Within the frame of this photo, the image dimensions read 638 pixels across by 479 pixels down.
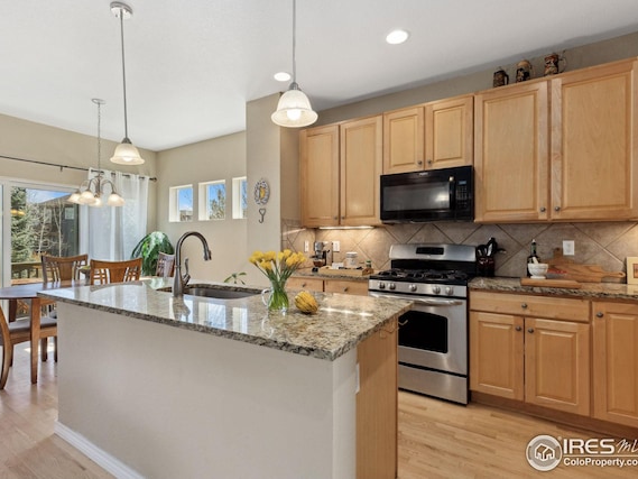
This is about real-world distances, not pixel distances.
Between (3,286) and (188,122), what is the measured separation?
2.98 metres

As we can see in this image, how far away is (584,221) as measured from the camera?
2.66 metres

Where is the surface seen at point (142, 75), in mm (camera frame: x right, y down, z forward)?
(-1594, -1480, 3040)

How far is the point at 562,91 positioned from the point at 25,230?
5830mm

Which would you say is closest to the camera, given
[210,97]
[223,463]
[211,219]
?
[223,463]

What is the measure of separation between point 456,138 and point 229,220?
311 cm

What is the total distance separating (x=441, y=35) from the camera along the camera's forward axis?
2.54 m

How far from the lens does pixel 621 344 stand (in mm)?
2172

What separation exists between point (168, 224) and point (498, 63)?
4892 mm

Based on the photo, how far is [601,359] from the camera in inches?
87.8

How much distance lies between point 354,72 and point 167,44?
1.56m

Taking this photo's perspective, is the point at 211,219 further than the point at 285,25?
Yes

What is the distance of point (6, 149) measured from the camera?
13.0 ft

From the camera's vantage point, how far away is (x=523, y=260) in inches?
117

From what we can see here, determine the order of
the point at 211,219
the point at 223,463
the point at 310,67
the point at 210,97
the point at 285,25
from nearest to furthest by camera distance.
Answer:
1. the point at 223,463
2. the point at 285,25
3. the point at 310,67
4. the point at 210,97
5. the point at 211,219

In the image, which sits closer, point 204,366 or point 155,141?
point 204,366

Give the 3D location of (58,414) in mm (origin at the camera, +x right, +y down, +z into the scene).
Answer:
(-1640, 1101, 2097)

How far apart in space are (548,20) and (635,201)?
4.39ft

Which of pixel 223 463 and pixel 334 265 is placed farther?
pixel 334 265

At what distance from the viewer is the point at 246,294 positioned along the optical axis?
223 cm

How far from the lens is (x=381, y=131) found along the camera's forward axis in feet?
10.7

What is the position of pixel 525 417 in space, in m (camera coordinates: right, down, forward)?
(1.45, 1.26, 2.50)

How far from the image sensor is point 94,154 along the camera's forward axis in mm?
4824
